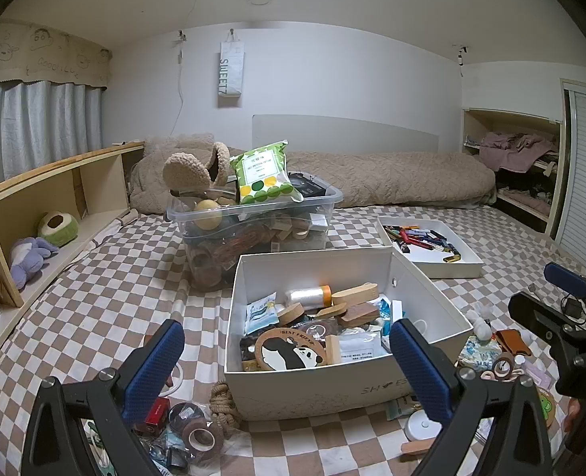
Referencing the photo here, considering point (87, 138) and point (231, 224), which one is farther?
point (87, 138)

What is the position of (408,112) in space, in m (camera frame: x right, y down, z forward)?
(0.702, -0.771, 1.240)

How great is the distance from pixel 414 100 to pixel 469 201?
2.254 ft

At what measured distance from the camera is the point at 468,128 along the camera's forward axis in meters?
1.277

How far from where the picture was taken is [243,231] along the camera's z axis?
1.636 feet

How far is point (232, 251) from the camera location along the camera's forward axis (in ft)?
1.664

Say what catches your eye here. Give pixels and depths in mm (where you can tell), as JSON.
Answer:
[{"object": "white shoe box", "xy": [427, 296], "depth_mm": 355}, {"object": "wooden shelf", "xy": [47, 216]}, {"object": "brown tape roll", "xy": [201, 436], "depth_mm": 199}, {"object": "clear plastic bin", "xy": [255, 224]}, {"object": "coiled rope", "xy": [225, 407]}, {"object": "panda coaster", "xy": [291, 348], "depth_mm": 305}]

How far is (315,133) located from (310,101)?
184 millimetres

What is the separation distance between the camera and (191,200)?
46.0 centimetres

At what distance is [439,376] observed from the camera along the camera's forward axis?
2.55 inches

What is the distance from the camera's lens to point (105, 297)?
1.422 ft

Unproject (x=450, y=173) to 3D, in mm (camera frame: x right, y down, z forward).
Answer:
(842, -357, 1092)

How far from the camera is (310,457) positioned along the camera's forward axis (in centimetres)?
20.2

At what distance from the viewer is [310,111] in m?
1.184

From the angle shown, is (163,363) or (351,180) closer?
(163,363)

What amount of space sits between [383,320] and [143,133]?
1.393 metres

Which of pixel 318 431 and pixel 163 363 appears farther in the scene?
pixel 318 431

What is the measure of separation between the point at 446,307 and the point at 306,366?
8.69 inches
